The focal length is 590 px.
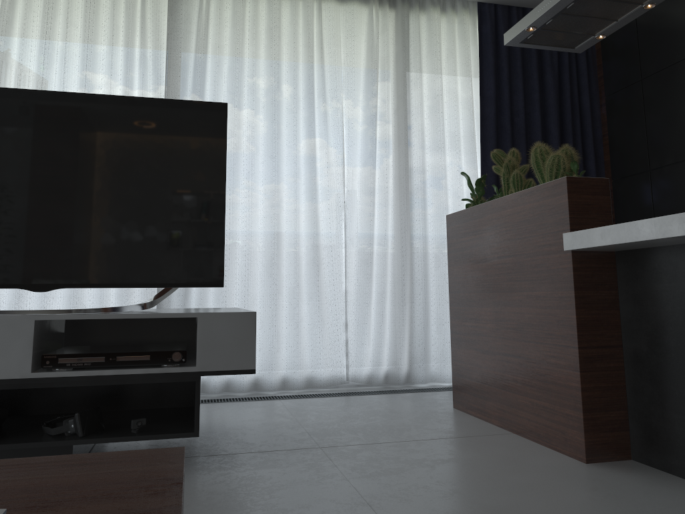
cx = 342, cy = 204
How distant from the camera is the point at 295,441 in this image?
2.28 m

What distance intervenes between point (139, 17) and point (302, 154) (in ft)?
4.26

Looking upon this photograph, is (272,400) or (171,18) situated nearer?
(272,400)

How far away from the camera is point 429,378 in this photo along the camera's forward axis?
370 cm

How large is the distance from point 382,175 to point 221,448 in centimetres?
209

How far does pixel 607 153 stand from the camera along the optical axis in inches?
164

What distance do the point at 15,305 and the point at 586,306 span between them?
2.85m

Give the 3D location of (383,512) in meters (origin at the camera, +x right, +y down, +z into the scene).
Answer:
(0.11, 0.80, 1.53)

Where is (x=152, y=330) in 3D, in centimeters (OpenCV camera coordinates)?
(-75, 50, 233)

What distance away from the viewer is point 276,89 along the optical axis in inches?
144

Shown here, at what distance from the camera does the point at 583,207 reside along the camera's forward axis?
2087mm

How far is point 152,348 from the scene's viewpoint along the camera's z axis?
201cm

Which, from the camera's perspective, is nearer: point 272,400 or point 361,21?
point 272,400

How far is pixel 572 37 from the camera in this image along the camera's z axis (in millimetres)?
2915

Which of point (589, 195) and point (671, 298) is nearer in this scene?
point (671, 298)

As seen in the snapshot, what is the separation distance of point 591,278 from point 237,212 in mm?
2127

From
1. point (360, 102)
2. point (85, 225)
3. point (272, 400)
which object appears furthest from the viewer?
point (360, 102)

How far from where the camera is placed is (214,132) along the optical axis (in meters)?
2.24

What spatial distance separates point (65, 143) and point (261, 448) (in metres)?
1.32

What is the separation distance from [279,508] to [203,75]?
264cm

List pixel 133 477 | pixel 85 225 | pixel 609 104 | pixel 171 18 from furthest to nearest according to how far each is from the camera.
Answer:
1. pixel 609 104
2. pixel 171 18
3. pixel 85 225
4. pixel 133 477

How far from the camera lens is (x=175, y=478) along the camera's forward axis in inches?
27.5

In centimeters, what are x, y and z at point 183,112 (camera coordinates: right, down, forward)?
(-60, -35, 223)
